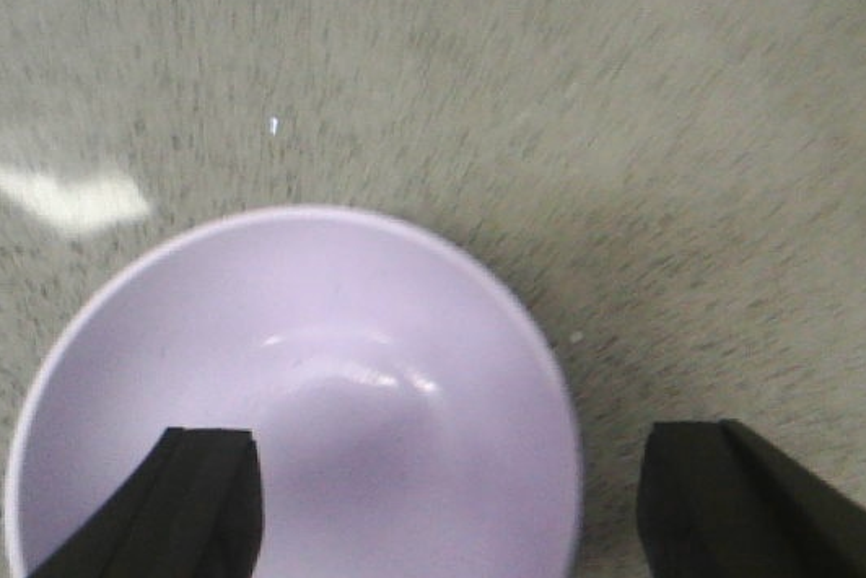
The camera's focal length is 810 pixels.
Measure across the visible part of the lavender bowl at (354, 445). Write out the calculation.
True size ≈ 13.4 cm
Edges: (12, 445), (577, 445)
Apparent size = 577 − 12 = 565 px
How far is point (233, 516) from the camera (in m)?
0.100
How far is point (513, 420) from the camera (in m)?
0.225
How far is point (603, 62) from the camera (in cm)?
32.2
